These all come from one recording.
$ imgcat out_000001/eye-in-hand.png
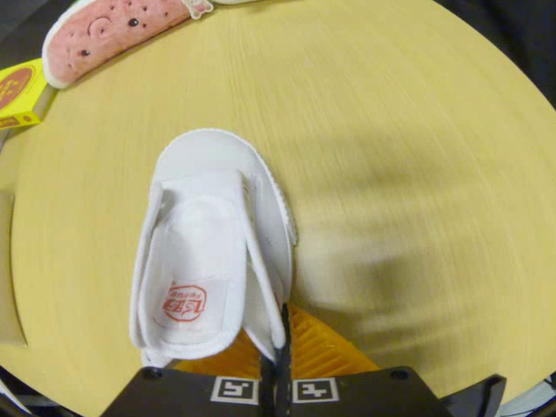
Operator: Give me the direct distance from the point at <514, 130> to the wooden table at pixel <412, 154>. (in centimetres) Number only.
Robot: 13.3
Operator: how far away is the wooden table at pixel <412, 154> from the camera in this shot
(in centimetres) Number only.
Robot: 19.3
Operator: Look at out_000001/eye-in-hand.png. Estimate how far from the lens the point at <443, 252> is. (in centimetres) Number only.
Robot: 16.6
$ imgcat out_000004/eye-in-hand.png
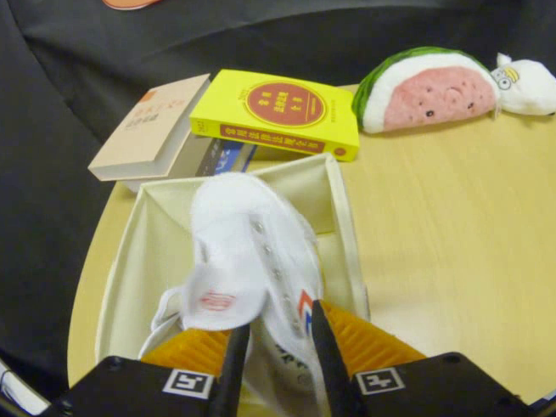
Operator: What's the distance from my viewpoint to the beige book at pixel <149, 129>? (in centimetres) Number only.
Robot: 40.3
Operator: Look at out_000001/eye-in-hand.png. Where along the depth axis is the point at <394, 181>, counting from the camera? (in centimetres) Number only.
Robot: 19.0
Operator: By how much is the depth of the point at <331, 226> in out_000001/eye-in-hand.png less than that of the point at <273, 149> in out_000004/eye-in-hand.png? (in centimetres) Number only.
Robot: 27.1
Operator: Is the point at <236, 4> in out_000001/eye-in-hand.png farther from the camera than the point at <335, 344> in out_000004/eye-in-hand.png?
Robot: yes
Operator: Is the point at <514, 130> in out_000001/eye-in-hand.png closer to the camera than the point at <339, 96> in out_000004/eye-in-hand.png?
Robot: yes
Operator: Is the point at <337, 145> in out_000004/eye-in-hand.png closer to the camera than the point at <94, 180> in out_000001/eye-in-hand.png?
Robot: no
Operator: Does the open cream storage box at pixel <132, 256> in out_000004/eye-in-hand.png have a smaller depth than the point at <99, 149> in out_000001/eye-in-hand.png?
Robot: yes
